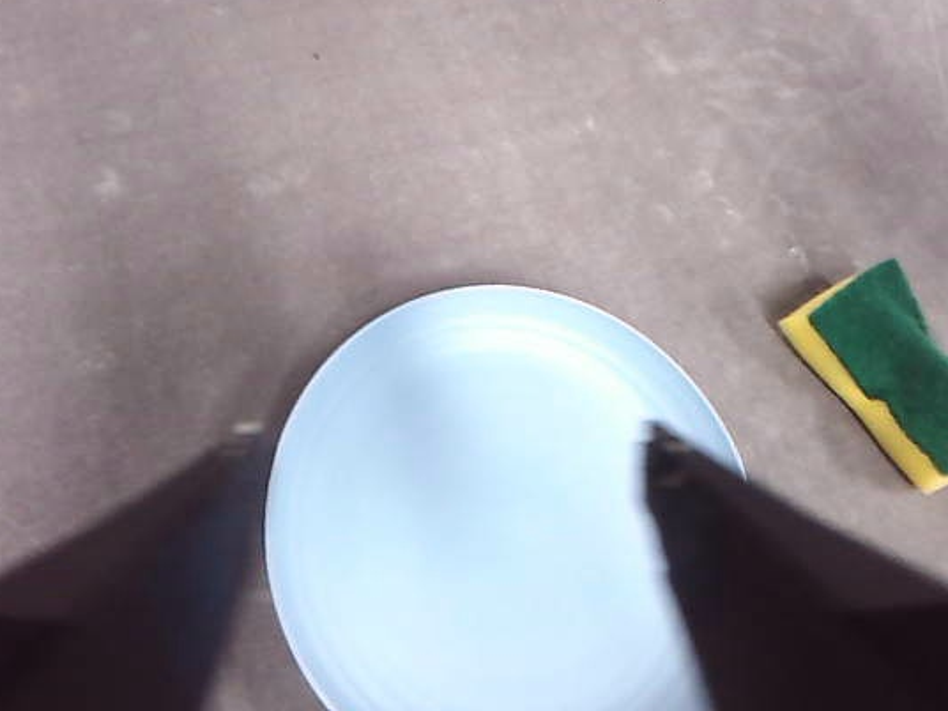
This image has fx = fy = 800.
> Work out whether, in its camera frame, the gripper shifts up or down to point straight at the plate at pixel (x=476, y=501).
Down.
> The sponge at pixel (x=904, y=395): nearer than 65 centimeters to the end effector's fingertips? Yes or no?
Yes.
> What's the depth to the plate at pixel (x=476, y=501)? Round it.
Approximately 34 centimeters.
